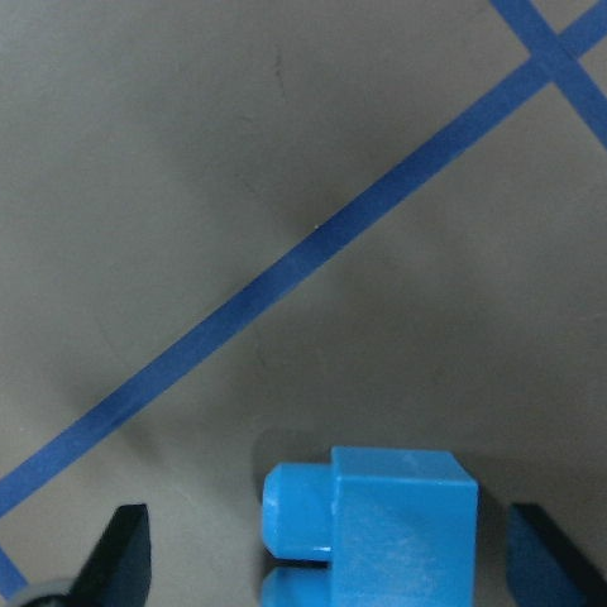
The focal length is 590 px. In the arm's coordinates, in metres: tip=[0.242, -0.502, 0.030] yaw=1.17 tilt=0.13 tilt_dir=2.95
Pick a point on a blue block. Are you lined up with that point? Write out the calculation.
Blue block: at (386, 515)
Spot straight below the gripper: (332, 516)
Error right in the image ~ 0.014 m
Error up in the image ~ 0.002 m
Image right, in the arm's axes = (cos(yaw), sin(yaw)) = (cos(1.17), sin(1.17)) = (0.390, 0.921)
Image up, in the arm's axes = (-sin(yaw), cos(yaw)) = (-0.921, 0.390)
Move = error right * image right + error up * image up = 0.014 * (0.390, 0.921) + 0.002 * (-0.921, 0.390) = (0.004, 0.014) m
Target = tip + move = (0.242, -0.502) + (0.004, 0.014) = (0.246, -0.488) m
Length of the move = sqrt(0.004**2 + 0.014**2) = 0.015 m
Lined up (within 0.02 m)? 0.015 < 0.02, so yes
